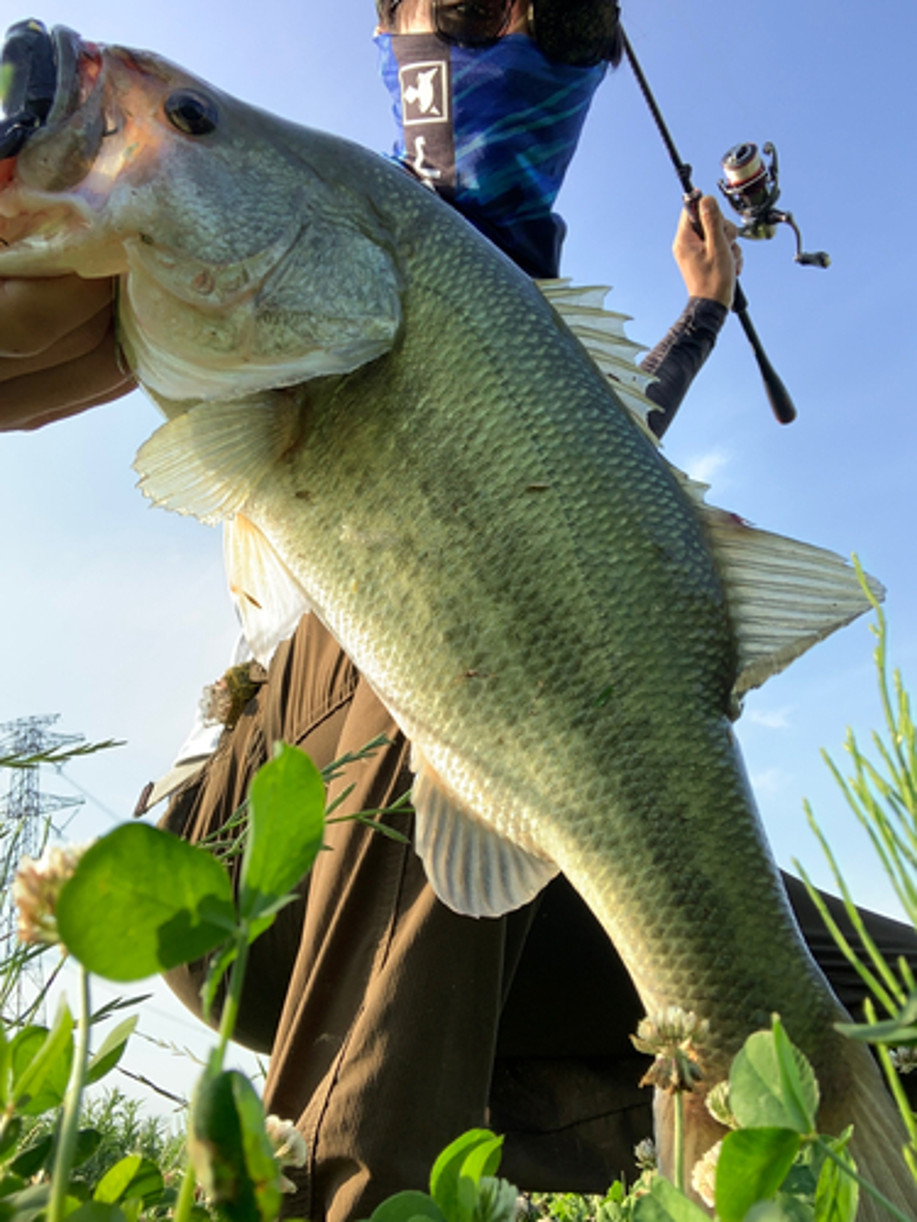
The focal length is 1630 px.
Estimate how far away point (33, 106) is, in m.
1.07
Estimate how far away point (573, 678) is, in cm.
105.8
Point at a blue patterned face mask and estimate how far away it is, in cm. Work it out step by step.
Pixel: (490, 133)
Opposite edges: (424, 35), (558, 262)
Size in the image = √((558 - 424)² + (262 - 35)²) = 264 px
True size ≈ 24.0 cm
Distance from the camera = focal length × true size / size in the image = 1630 × 24.0 / 264 = 148.2 cm
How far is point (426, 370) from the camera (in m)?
1.10
